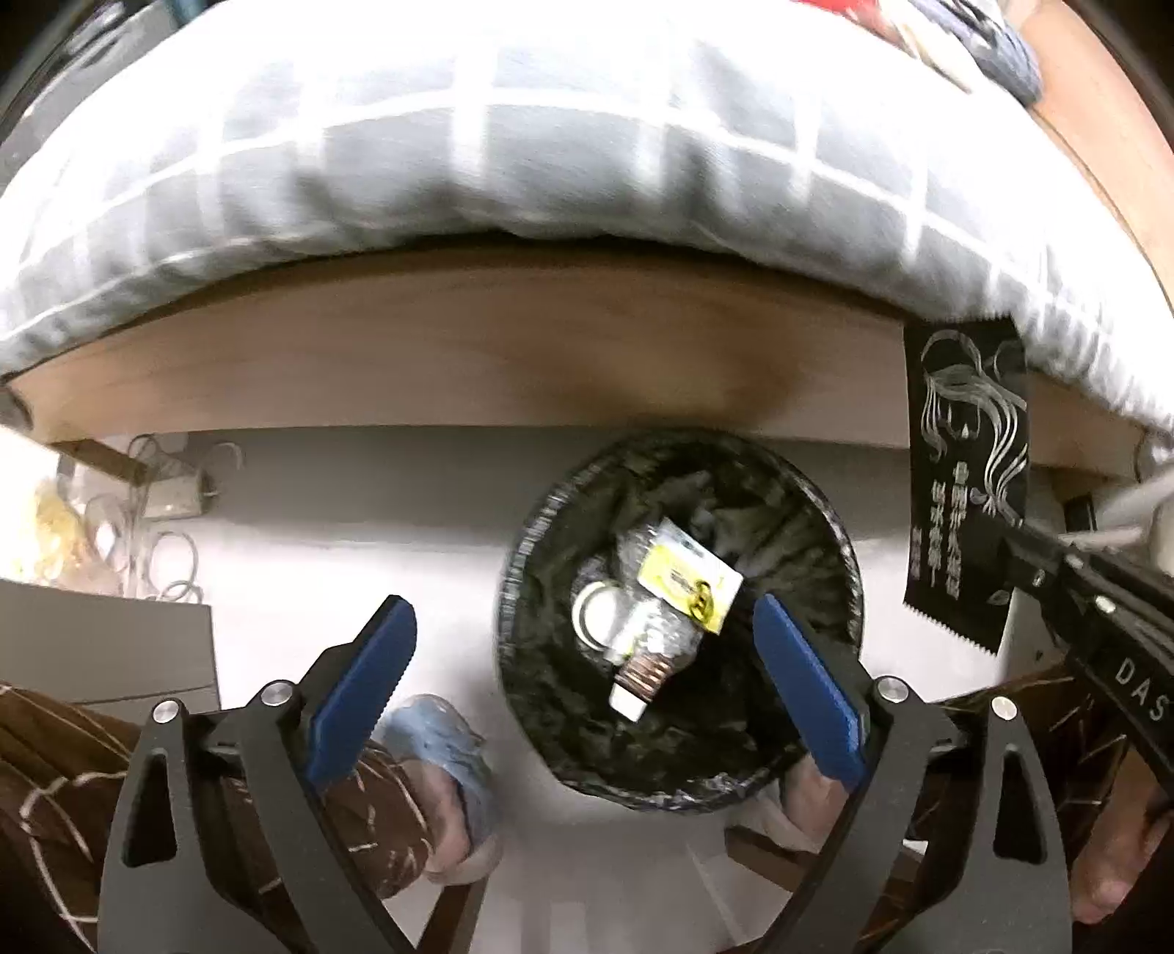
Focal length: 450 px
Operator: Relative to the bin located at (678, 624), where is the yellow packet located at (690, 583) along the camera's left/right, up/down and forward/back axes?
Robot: right: 0.9 centimetres, up: 4.3 centimetres, back: 0.3 centimetres
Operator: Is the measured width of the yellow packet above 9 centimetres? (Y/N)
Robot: N
